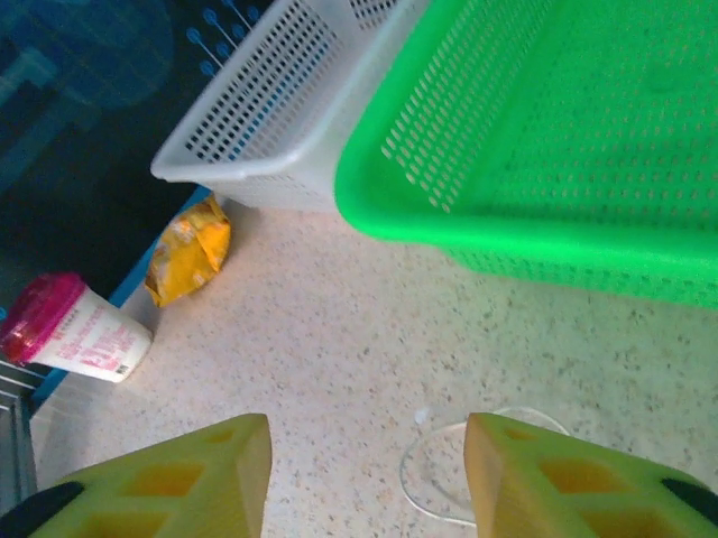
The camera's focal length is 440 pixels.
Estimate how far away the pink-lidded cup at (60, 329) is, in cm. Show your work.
Actual size: about 12.2 cm
Endpoints: (19, 298), (122, 378)
Size in the image = sqrt((122 - 19)^2 + (378 - 298)^2) = 130 px
Distance = focal length * actual size / size in the image = 440 * 12.2 / 130 = 41.3 cm
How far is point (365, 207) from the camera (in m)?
0.224
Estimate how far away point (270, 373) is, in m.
0.338
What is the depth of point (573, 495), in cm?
6.1
